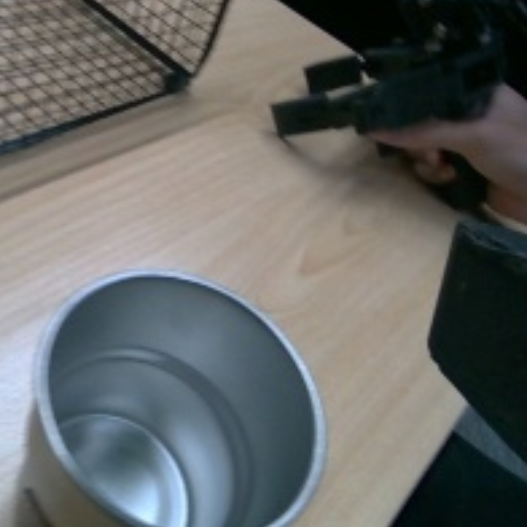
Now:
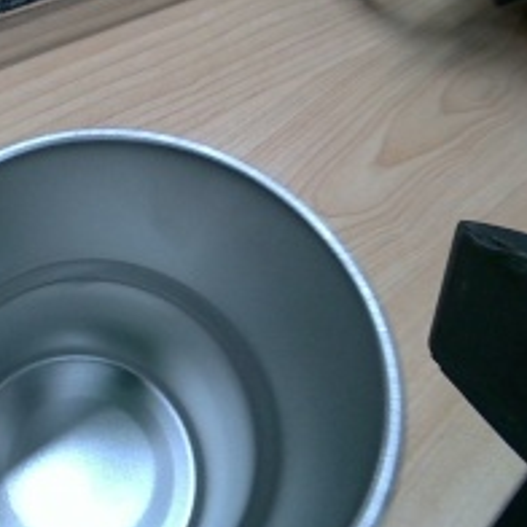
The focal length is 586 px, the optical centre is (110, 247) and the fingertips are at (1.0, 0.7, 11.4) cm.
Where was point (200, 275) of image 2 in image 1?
[198, 358]
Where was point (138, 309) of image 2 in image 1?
[152, 381]
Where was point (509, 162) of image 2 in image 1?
[391, 273]
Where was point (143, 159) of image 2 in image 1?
[172, 286]
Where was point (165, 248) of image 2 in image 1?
[176, 340]
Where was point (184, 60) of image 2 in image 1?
[158, 189]
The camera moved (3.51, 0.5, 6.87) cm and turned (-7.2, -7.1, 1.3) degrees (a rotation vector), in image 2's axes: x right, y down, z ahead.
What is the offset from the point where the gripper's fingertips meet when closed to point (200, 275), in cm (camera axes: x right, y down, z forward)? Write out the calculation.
Match in image 1: (198, 358)
Lens distortion: small
Corrected for the turn = (198, 358) rotated by (7.2, 7.1, -1.3) degrees = (274, 282)
Shift in x = 274 - 200 = 74 px
Pixels from centre = 274 - 110 = 164 px
Depth = (focal length * move right - pixels from centre * move ahead) / shift = (586 * 3.51 - 164 * 6.87) / 74 = (2056.86 - 1126.68) / 74 = 930.18 / 74 = 12.6 cm
Right of the camera = (x - centre x) * depth / focal length = (200 - 110) * 12.6 / 586 = 1.9 cm
Down from the camera = (y - centre y) * depth / focal length = (275 - 247) * 12.6 / 586 = 0.6 cm
From the fingertips = (right, down, depth) - fingertips = (1.9, 0.6, 12.6) - (1.0, 0.7, 11.4) = (0.9, -0.1, 1.2) cm
Between the fingers? maybe
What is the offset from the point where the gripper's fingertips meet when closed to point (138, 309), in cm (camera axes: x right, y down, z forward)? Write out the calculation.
Match in image 1: (152, 381)
Lens distortion: small
Corrected for the turn = (152, 381) rotated by (7.2, 7.1, -1.3) degrees = (227, 305)
Shift in x = 227 - 138 = 89 px
Pixels from centre = 227 - 110 = 117 px
Depth = (focal length * move right - pixels from centre * move ahead) / shift = (586 * 3.51 - 117 * 6.87) / 89 = (2056.86 - 803.79) / 89 = 1253.07 / 89 = 14.1 cm
Right of the camera = (x - centre x) * depth / focal length = (138 - 110) * 14.1 / 586 = 0.7 cm
Down from the camera = (y - centre y) * depth / focal length = (309 - 247) * 14.1 / 586 = 1.5 cm
From the fingertips = (right, down, depth) - fingertips = (0.7, 1.5, 14.1) - (1.0, 0.7, 11.4) = (-0.3, 0.8, 2.7) cm
Between the fingers? no
